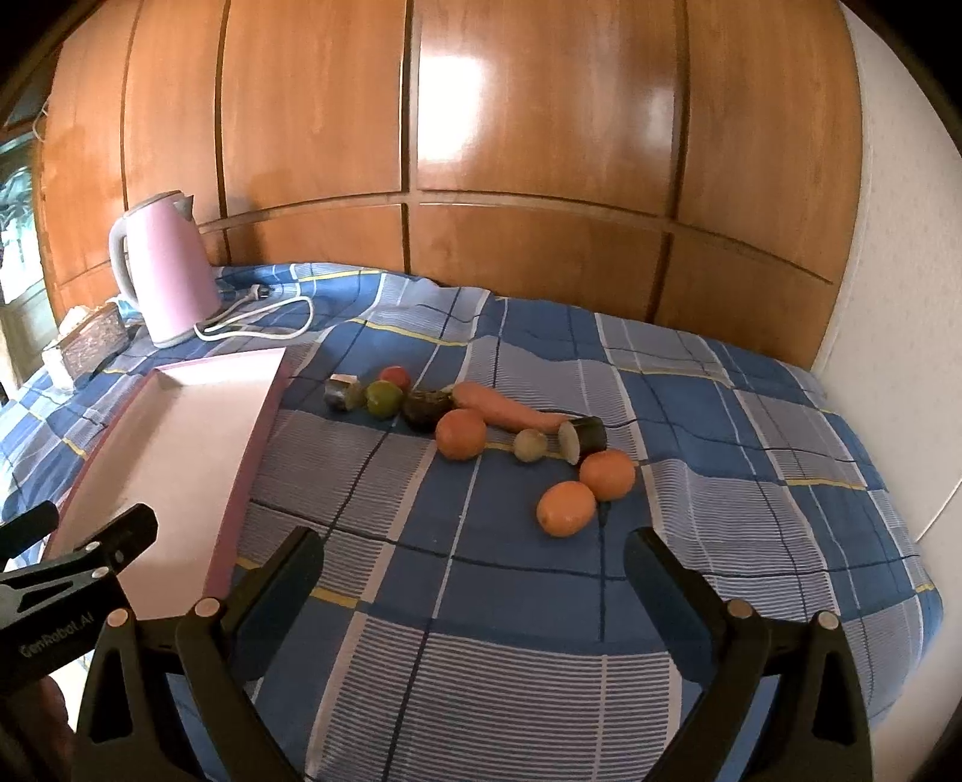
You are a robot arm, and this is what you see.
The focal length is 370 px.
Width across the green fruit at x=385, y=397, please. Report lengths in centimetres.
Somewhere near 3 cm.

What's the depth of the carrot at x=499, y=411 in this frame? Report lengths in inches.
12 in, roughly.

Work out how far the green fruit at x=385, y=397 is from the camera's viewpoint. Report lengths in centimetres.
Its depth is about 30 cm.

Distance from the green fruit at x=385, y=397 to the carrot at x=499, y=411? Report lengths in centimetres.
About 10 cm, straight-line.

